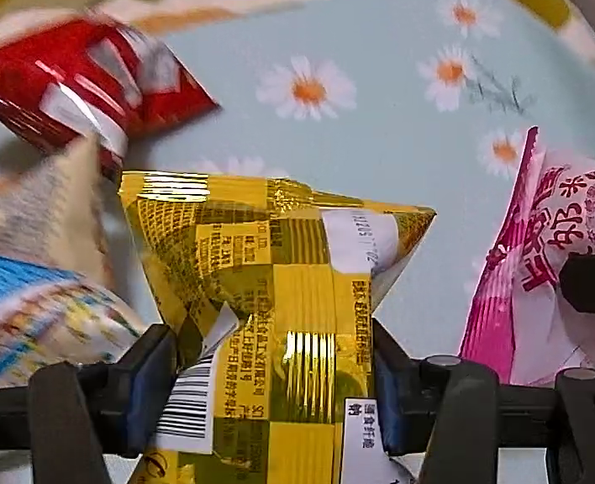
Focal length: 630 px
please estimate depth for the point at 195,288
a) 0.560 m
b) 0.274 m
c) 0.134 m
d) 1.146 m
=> c)
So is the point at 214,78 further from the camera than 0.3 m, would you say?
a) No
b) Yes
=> b)
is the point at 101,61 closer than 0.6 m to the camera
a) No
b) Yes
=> b)
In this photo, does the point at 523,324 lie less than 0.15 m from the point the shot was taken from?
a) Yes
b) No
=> b)
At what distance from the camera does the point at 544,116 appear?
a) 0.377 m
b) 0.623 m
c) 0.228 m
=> a)
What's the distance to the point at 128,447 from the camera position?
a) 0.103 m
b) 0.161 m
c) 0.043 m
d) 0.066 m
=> a)
